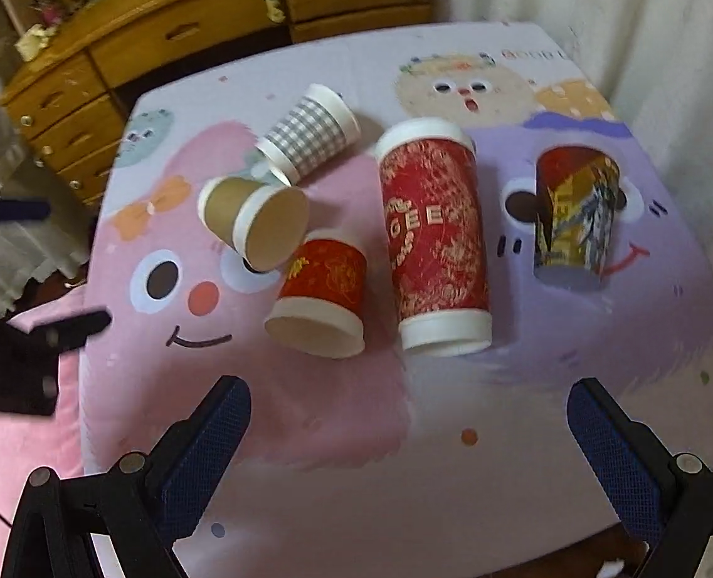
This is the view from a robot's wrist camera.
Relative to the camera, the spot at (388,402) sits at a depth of 27.0 cm.
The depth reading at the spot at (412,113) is 38.9 cm.
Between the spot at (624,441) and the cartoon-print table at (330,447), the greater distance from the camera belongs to the cartoon-print table at (330,447).
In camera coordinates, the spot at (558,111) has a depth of 38.3 cm.
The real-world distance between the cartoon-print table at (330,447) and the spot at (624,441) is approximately 22.1 cm.
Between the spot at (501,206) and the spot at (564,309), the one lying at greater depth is the spot at (501,206).
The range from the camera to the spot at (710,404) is 22.8 cm.
